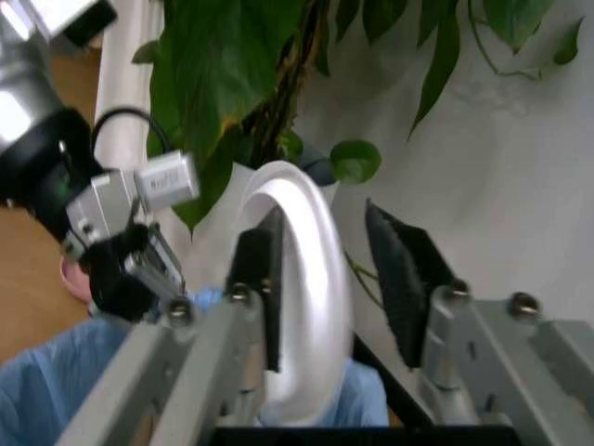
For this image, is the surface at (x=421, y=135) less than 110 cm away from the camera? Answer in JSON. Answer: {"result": true}
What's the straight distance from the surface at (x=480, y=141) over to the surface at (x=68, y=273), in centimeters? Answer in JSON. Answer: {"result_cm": 98}
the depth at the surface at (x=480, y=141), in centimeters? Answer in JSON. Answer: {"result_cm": 65}
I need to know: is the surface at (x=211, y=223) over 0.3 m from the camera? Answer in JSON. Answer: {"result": true}
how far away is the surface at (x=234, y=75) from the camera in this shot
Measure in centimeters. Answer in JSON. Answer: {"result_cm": 30}
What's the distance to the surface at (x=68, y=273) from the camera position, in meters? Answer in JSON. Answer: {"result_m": 0.70}
